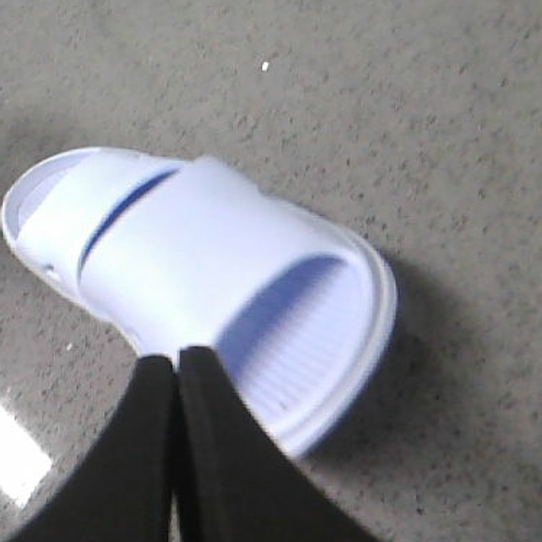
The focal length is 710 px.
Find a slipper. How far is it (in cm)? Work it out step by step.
Location: (170, 248)
Opposite edges: (141, 356), (254, 186)
Size in the image = √((254 - 141)² + (356 - 186)²) = 204 px
Actual size ≈ 8.7 cm
Depth = focal length × actual size / size in the image = 710 × 8.7 / 204 = 30.3 cm
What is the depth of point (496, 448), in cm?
27.6
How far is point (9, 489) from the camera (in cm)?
38.0
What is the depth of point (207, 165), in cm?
32.3
